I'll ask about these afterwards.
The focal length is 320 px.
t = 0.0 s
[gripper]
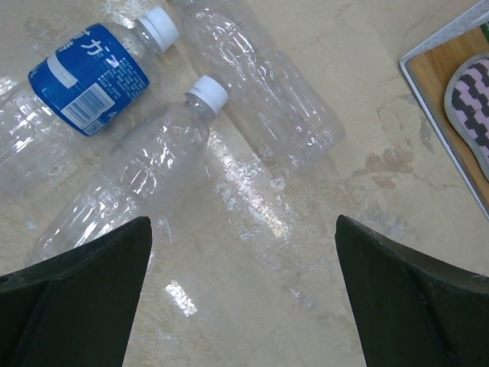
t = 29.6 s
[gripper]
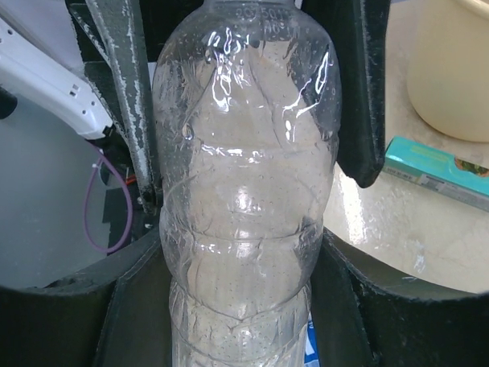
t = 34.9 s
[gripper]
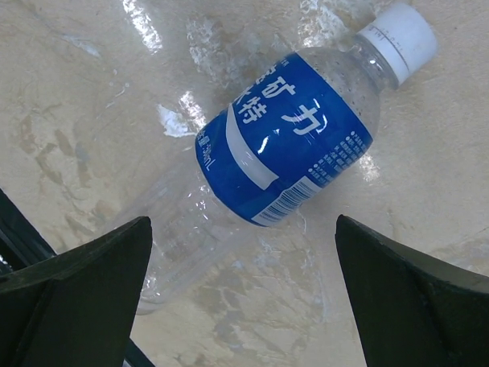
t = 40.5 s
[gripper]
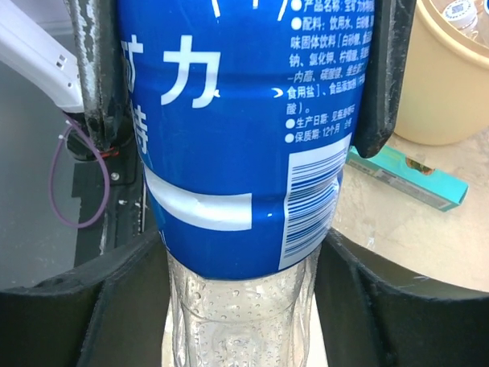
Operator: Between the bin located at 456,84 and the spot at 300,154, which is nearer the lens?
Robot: the spot at 300,154
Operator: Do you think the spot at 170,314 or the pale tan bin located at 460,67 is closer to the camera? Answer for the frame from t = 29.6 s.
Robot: the spot at 170,314
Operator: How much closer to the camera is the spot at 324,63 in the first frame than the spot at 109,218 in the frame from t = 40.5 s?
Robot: 0.229 m
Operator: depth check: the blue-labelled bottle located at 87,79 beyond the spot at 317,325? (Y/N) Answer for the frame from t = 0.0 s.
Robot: N
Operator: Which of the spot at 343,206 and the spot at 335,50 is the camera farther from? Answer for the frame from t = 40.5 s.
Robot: the spot at 343,206
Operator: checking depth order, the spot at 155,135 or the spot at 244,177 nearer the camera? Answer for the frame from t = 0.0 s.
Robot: the spot at 155,135
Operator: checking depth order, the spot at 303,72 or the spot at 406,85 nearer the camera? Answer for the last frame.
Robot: the spot at 303,72
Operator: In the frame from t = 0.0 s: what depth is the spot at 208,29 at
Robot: 0.261 m
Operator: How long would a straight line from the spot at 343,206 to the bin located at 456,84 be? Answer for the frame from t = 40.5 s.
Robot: 0.241 m
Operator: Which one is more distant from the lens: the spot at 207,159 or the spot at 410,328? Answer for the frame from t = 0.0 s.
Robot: the spot at 207,159
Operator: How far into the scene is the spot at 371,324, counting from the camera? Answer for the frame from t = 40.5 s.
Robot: 0.072 m
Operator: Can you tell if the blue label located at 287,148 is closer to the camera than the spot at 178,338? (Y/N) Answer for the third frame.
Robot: Y
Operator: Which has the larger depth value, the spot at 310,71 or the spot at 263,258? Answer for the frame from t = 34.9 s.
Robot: the spot at 263,258
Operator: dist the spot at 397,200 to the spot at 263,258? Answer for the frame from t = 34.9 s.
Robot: 0.100 m
